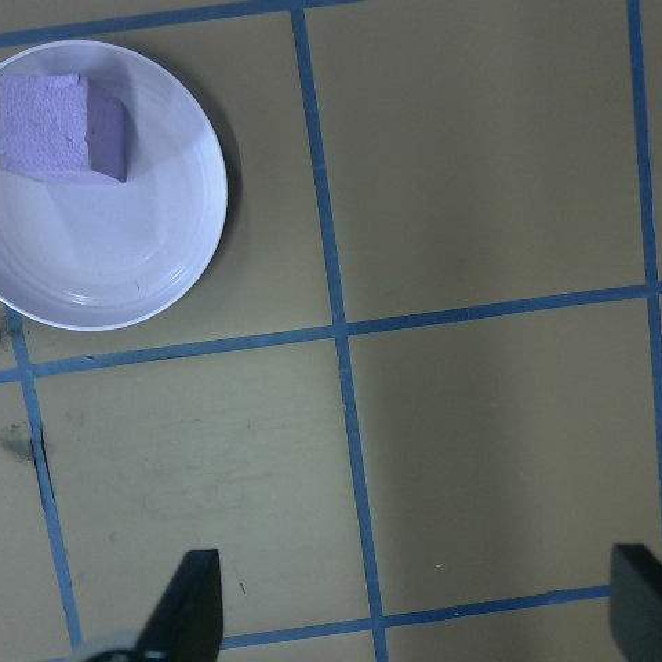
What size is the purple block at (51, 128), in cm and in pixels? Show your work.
Physical size ~ 7.6 cm
Edges: (2, 128), (123, 128)
Size in the image = 123 - 2 = 121 px
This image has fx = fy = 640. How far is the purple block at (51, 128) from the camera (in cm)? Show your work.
Distance from the camera = focal length * physical size / size in the image = 640 * 7.6 / 121 = 40.2 cm
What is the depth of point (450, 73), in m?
0.46
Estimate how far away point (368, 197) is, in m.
0.47
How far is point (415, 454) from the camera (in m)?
0.50
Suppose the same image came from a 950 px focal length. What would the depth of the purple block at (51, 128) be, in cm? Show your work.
Distance from the camera = focal length * physical size / size in the image = 950 * 7.6 / 121 = 59.7 cm
